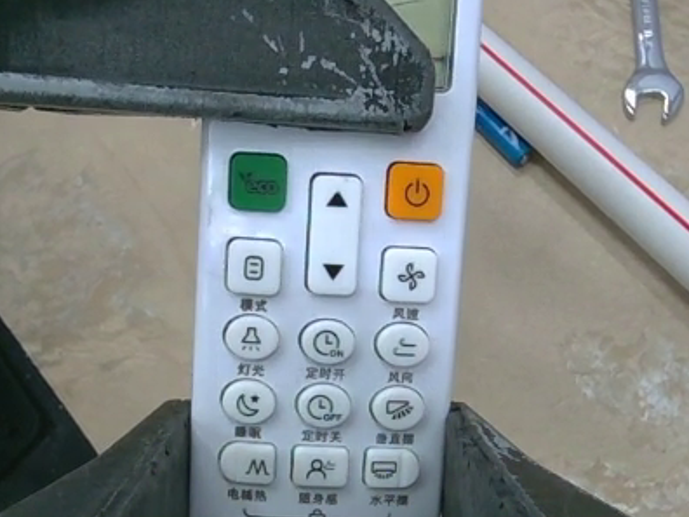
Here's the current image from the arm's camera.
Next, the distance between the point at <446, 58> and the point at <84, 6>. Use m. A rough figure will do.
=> 0.06 meters
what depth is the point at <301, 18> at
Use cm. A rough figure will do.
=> 12 centimeters
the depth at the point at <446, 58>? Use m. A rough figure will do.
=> 0.13 meters
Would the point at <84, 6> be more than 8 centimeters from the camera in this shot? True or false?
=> True
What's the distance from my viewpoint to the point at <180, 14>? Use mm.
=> 114 millimeters
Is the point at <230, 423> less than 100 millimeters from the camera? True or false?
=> False
